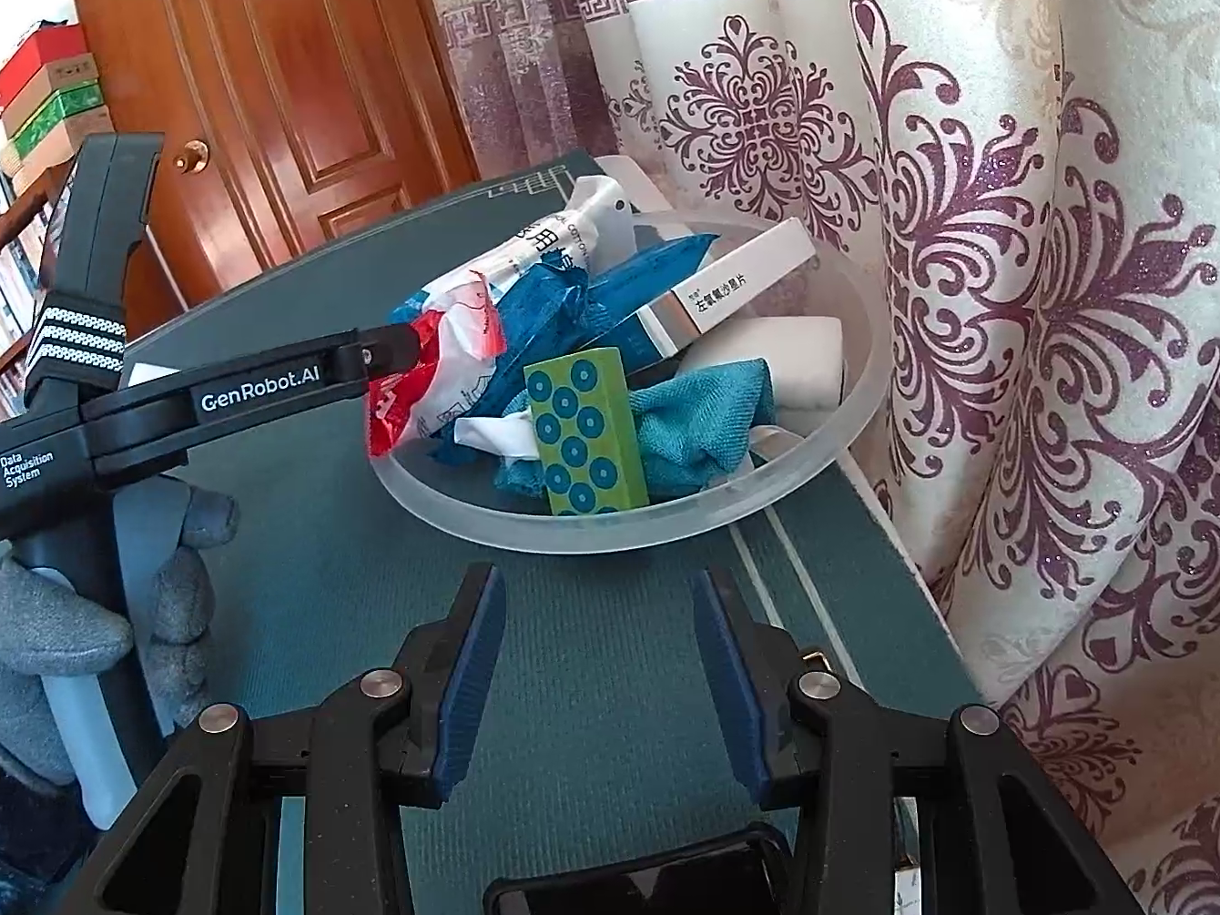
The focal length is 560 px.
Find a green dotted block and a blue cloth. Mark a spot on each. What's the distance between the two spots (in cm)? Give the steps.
Green dotted block: at (576, 394), depth ≈ 17.0 cm
Blue cloth: at (693, 419), depth ≈ 16.8 cm
Gap in the image plane ≈ 3.6 cm
Depth gap = 17.0 - 16.8 = 0.2 cm
Straight-line distance = √(gap in the image plane² + depth gap²) = √(3.6² + 0.2²) = 3.6 cm
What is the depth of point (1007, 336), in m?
0.114
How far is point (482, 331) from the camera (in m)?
0.197
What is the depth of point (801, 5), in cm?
17.1
